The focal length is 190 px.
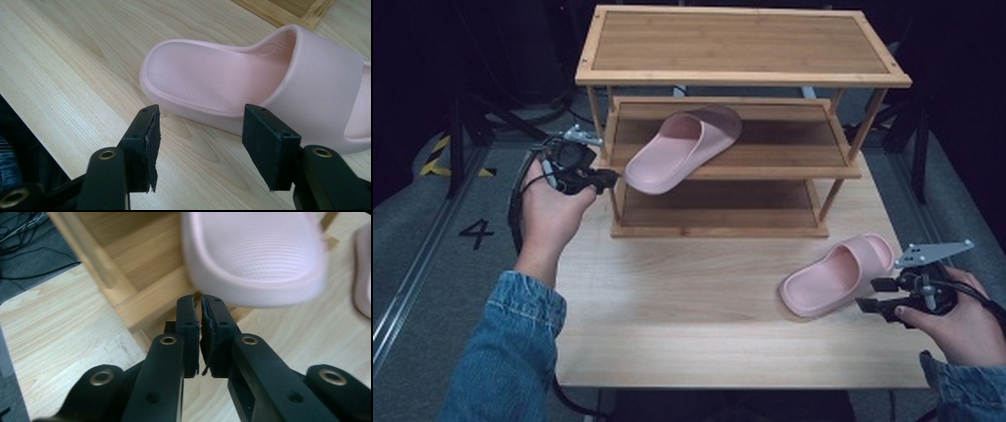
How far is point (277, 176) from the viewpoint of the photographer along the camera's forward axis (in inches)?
2.93

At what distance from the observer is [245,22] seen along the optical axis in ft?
0.84

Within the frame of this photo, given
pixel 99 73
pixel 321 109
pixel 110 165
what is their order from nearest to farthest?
pixel 110 165 < pixel 321 109 < pixel 99 73

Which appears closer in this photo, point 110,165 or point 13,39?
point 110,165

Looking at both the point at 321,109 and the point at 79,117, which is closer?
the point at 321,109

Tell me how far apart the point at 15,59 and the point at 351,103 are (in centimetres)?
38.3

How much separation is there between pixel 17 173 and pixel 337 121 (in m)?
0.37

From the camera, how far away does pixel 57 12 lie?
278mm

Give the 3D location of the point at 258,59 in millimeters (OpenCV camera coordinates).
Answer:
(78, -49, 203)

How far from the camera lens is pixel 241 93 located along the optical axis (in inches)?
7.64

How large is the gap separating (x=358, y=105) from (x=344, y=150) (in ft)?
0.16

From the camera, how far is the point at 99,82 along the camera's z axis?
23.7cm

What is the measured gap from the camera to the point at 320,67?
14.7cm

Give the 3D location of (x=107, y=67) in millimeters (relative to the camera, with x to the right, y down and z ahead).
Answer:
(-100, -48, 243)

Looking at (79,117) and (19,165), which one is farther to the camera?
(19,165)

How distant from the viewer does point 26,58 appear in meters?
0.25

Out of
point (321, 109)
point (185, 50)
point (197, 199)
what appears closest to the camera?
point (321, 109)

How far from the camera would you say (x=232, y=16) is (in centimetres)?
26.0

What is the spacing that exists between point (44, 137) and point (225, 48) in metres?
0.23

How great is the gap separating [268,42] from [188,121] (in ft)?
0.38

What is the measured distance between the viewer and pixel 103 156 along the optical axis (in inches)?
2.66

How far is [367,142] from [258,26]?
0.574 ft

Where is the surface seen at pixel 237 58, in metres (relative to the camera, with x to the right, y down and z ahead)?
(0.056, -0.050, 0.205)
